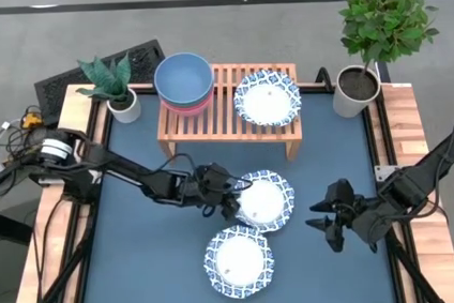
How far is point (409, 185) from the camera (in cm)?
67.4
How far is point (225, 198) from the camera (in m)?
0.908
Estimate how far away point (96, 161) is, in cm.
68.1
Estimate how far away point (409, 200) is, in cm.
67.4
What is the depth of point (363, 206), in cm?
73.7
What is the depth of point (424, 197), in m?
0.663
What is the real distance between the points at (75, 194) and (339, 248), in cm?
66.6
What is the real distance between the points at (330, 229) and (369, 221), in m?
0.101
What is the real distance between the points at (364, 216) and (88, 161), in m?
0.553
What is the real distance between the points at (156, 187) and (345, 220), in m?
0.431
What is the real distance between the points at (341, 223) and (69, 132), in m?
0.616
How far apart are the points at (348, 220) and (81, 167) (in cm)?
57.7
